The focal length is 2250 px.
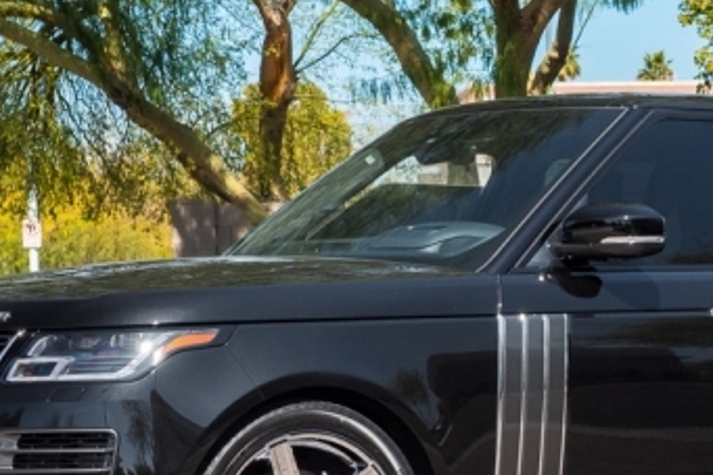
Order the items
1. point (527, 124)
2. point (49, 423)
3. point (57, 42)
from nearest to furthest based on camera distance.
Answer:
point (49, 423) → point (527, 124) → point (57, 42)

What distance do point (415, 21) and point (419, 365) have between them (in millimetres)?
10956

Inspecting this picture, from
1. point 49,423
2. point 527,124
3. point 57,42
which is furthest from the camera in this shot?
point 57,42

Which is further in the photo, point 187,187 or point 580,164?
point 187,187

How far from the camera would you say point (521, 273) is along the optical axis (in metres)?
7.80

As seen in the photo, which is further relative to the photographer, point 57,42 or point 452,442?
point 57,42

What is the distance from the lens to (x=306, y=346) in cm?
736

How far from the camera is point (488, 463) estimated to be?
7645 millimetres

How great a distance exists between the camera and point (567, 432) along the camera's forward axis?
7.76m

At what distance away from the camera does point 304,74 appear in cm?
2287

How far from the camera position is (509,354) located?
768 centimetres

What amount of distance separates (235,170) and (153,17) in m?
2.52

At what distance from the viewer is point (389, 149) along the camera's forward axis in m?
8.89

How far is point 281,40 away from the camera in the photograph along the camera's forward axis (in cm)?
2125

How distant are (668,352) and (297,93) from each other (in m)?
15.1

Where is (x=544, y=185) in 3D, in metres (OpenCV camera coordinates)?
(0.67, -0.19, 8.05)

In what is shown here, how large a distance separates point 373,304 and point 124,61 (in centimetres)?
1239

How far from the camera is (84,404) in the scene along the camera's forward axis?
23.5 ft

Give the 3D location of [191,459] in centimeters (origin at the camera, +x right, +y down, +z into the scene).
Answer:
(-52, 70, 719)

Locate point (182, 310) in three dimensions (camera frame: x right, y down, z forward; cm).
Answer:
(-55, 24, 728)

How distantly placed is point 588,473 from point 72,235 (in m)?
60.3

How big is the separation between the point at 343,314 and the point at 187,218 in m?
12.7

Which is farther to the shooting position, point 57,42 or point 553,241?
point 57,42
